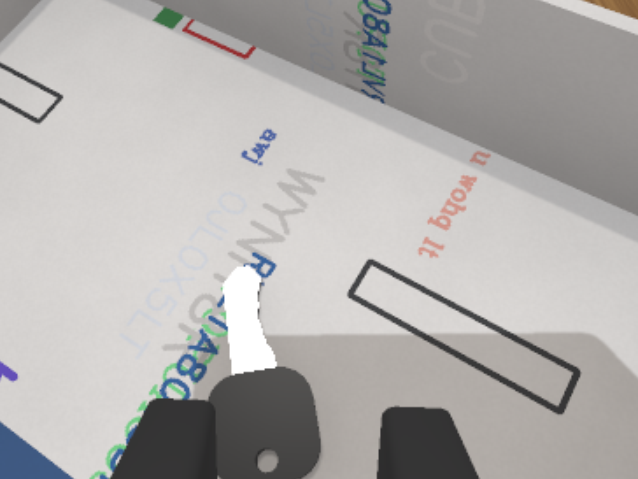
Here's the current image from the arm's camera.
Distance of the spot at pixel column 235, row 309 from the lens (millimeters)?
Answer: 124 millimeters
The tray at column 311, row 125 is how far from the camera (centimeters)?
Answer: 14.3 centimeters
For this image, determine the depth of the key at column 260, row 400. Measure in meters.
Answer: 0.117 meters
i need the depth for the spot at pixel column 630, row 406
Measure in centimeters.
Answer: 11.6 centimeters
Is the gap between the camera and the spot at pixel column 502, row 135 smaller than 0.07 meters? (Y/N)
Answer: N
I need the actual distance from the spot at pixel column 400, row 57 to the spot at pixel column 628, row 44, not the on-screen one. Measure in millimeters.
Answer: 43 millimeters
